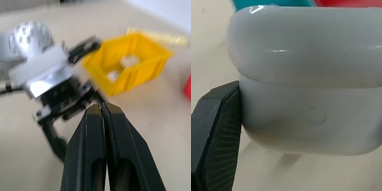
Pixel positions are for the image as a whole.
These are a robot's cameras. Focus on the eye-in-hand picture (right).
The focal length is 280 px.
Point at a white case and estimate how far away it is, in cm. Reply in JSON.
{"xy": [321, 79], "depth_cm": 8.0}
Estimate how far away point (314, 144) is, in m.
0.090
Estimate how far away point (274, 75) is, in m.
0.080
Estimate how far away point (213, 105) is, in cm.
7.9
